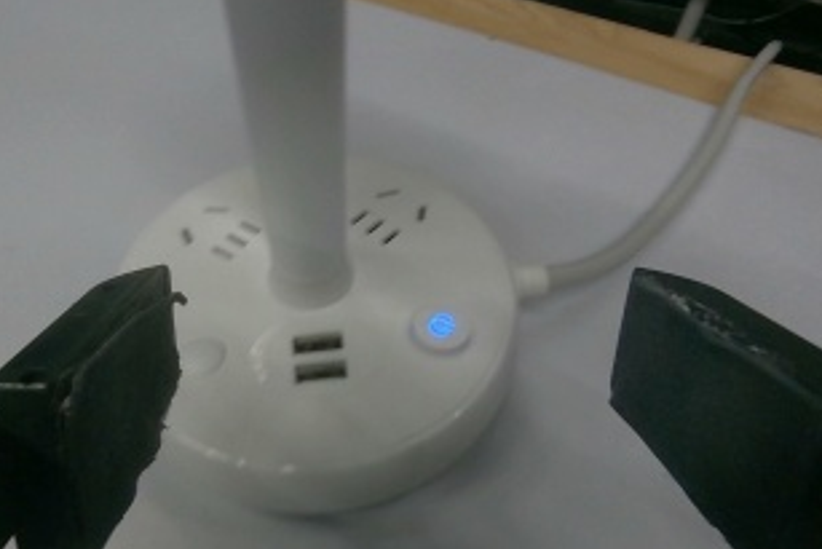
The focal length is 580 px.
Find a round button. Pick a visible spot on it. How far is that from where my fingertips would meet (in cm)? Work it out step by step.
Where the fingertips would meet: at (382, 315), depth ≈ 11.2 cm
Round button: at (443, 328), depth ≈ 15.0 cm
Ahead = object depth − fingertip depth = 15.0 − 11.2 = 3.8 cm
Right of the fingertips ≈ 1.9 cm
Down from the fingertips ≈ 0.6 cm
Distance = √(ahead² + right² + down²) = √(3.8² + 1.9² + 0.6²) = 4.3 cm
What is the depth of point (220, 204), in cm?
18.6
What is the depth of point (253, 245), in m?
0.17
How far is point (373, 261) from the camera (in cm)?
16.8
